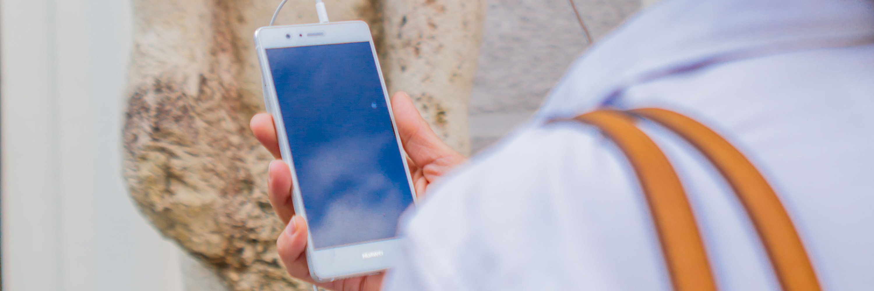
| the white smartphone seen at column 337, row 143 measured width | 6.4 centimeters |
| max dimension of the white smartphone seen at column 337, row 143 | 14.3 centimeters |
